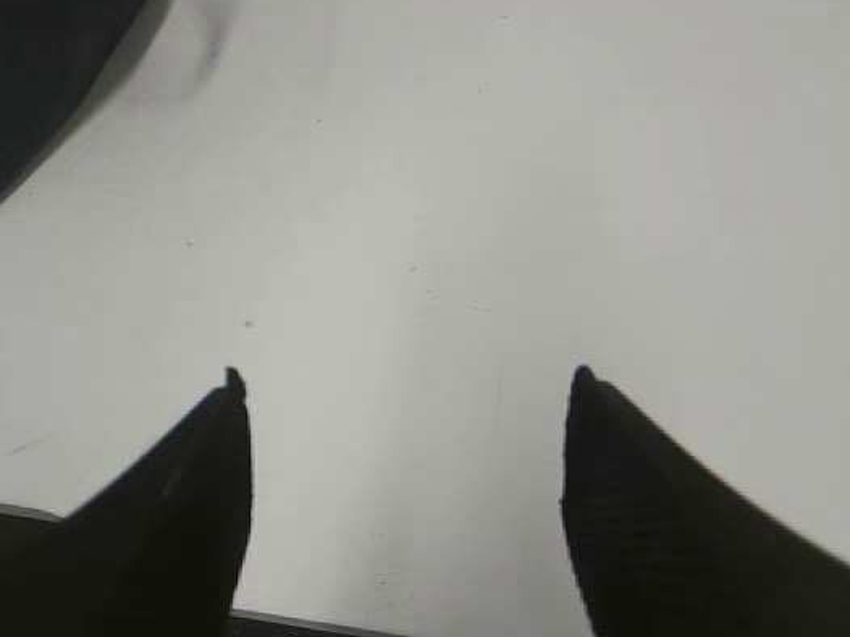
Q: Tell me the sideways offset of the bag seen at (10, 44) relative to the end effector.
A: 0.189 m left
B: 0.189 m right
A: A: 0.189 m left
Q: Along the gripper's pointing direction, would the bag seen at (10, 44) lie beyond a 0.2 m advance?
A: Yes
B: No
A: A: Yes
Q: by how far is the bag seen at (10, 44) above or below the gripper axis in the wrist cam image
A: 0.013 m up.
